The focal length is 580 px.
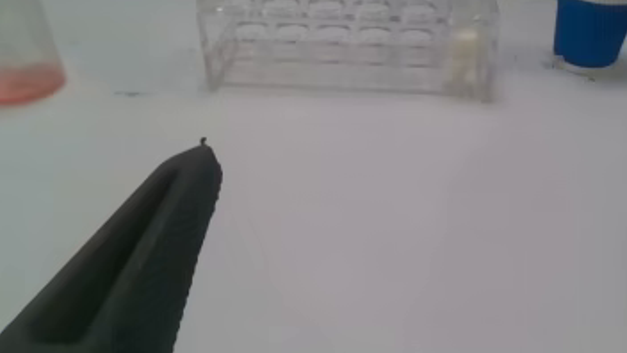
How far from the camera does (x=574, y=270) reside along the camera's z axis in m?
0.320

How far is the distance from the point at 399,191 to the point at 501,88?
16.8 cm

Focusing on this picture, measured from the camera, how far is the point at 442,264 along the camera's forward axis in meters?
0.332

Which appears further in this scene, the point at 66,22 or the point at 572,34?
the point at 66,22

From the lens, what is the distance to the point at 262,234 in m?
0.361

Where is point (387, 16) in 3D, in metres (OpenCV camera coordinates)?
(0.062, -0.131, 0.476)

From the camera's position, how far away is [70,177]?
41.7cm

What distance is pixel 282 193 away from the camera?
0.390 meters

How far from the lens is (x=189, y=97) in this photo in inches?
19.53

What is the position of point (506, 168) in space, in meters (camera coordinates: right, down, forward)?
(0.138, -0.006, 0.398)

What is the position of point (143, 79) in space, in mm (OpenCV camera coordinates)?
(-143, -83, 524)

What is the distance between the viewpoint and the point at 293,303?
1.042 ft

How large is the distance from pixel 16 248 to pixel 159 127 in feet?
0.453

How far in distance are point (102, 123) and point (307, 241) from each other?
210 millimetres

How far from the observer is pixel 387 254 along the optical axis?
0.341 meters

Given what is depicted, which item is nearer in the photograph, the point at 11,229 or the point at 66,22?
the point at 11,229

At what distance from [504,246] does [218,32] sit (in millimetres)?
286

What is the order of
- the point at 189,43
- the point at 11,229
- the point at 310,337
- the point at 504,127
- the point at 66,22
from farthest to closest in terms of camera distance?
1. the point at 66,22
2. the point at 189,43
3. the point at 504,127
4. the point at 11,229
5. the point at 310,337

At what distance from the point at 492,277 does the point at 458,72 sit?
204 millimetres

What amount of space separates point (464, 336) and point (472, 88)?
0.807 ft

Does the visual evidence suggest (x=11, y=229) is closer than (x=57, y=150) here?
Yes

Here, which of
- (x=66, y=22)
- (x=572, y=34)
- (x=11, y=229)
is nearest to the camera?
(x=11, y=229)

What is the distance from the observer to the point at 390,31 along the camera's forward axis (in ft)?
1.522
